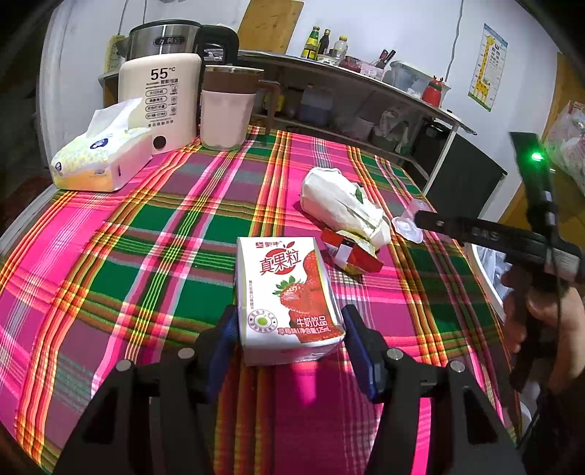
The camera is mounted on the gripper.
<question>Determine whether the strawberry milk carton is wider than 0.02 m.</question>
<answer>Yes</answer>
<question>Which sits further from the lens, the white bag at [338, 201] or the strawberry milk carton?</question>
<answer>The white bag</answer>
